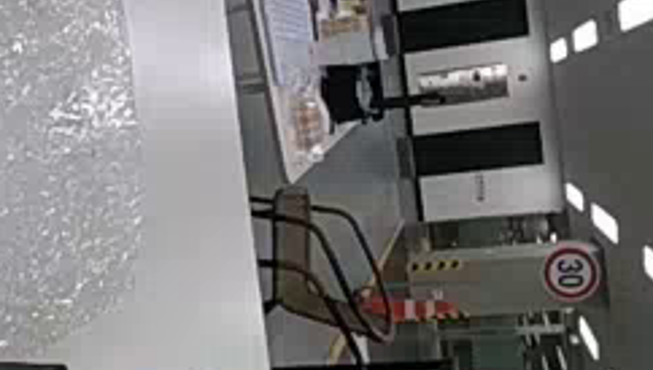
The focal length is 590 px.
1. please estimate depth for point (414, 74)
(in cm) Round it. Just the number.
913
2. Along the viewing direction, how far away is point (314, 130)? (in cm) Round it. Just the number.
133
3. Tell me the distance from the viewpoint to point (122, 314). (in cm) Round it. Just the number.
46
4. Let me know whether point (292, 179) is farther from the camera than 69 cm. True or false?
true
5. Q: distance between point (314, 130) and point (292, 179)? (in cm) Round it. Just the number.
14
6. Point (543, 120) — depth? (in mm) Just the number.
8857
